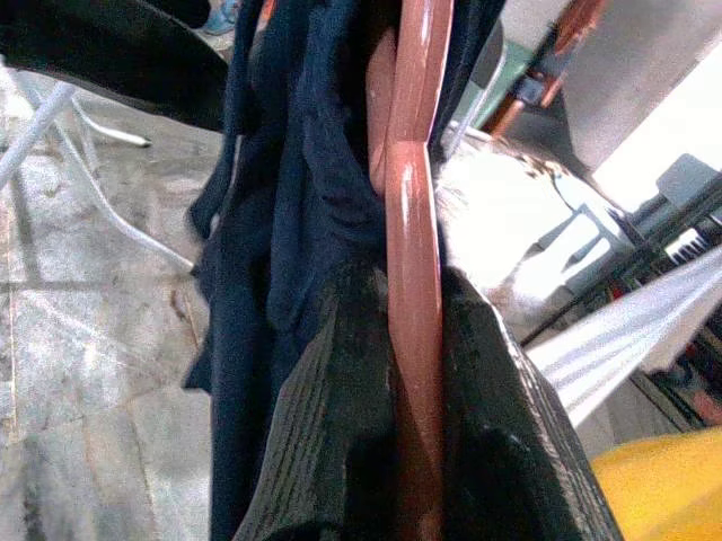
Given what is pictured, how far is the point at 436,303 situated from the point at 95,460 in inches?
33.09

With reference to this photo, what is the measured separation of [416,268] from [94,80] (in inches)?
3.97

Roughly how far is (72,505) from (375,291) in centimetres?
81.6

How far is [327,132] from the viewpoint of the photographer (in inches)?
3.55

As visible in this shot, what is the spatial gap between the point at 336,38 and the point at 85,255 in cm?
104.4

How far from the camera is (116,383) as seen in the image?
81.6 cm

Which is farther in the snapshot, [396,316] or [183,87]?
[183,87]

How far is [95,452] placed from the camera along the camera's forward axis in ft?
2.40

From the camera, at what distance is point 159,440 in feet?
2.57

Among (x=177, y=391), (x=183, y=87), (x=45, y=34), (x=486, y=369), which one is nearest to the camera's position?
(x=486, y=369)

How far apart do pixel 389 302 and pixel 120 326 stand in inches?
37.39

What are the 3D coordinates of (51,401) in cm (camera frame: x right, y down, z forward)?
(-50.8, 22.6, 75.4)

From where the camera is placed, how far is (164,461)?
0.77m

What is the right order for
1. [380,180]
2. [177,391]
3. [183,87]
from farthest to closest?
[177,391], [183,87], [380,180]

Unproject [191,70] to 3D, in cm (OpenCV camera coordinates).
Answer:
(-4.7, -5.4, 12.7)

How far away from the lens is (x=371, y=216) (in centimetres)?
8.6

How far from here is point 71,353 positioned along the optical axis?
0.82 meters

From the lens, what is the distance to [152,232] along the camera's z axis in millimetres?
1073

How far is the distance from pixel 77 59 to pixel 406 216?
9.5cm

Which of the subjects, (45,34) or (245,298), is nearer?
(45,34)

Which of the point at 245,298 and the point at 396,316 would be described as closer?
the point at 396,316

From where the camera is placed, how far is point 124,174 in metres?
1.17

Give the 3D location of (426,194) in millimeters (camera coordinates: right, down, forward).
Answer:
(11, -11, 73)
